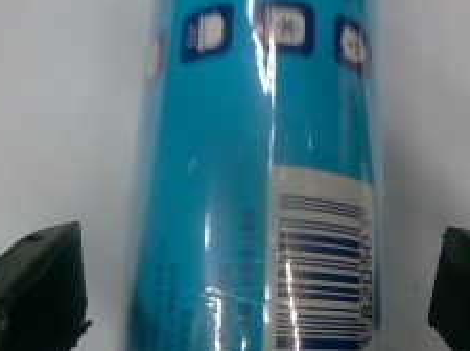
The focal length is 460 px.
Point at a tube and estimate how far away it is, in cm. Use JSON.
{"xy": [255, 239], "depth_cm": 8.1}
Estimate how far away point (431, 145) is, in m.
0.147
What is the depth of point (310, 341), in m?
0.079
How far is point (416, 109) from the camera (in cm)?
14.9
